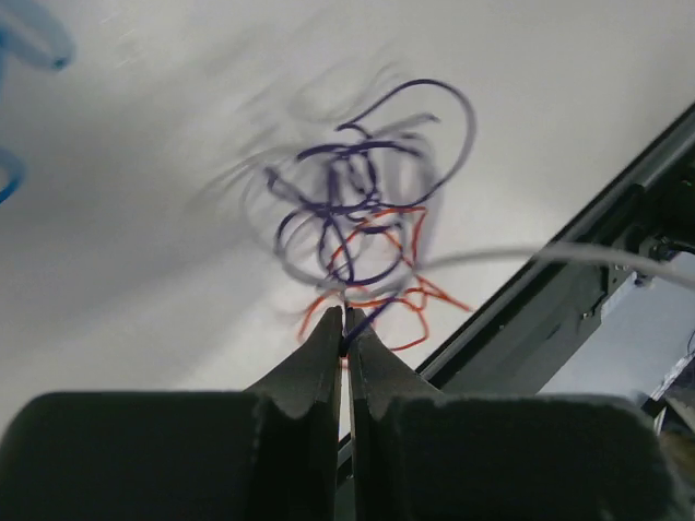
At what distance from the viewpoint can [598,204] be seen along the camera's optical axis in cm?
32.8

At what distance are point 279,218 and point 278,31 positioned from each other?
0.07m

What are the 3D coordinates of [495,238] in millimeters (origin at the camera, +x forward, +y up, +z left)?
(269, 14, -93)

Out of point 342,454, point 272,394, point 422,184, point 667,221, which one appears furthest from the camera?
point 667,221

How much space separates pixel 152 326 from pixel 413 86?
5.76 inches

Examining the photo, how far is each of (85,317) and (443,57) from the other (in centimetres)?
17.8

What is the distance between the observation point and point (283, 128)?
0.16 meters

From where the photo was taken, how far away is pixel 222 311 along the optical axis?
17.8 centimetres

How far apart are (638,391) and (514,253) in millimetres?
524

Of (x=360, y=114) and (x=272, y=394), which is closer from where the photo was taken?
(x=272, y=394)

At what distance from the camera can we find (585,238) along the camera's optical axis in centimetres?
33.5

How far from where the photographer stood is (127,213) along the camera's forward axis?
142 mm

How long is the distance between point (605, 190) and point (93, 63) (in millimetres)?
339

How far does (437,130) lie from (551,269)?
0.18 m

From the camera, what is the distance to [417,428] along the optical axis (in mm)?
33

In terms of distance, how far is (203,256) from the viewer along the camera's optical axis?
6.44 inches

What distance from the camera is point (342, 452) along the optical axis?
0.27 m

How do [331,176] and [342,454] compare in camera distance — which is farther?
[342,454]

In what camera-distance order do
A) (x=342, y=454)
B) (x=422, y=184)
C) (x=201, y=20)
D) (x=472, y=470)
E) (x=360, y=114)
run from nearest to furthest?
(x=472, y=470) < (x=201, y=20) < (x=360, y=114) < (x=422, y=184) < (x=342, y=454)

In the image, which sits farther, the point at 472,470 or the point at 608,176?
the point at 608,176

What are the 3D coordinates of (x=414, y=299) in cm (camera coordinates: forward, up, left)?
(24.8, -2.3, -3.9)

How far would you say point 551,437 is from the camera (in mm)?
31

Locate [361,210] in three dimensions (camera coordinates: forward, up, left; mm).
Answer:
(198, 23, -6)
